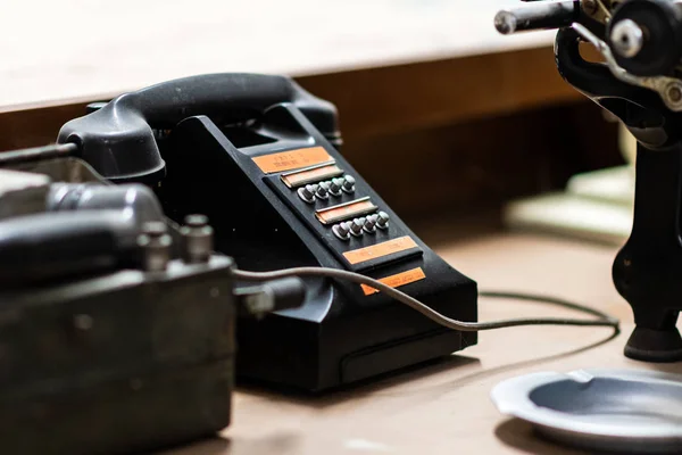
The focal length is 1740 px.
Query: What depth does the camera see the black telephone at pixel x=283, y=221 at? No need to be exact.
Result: 1230 mm
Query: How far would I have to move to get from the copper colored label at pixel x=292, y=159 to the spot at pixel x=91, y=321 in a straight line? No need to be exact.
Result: 315 mm
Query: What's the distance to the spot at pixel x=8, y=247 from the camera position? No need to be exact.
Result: 984 mm
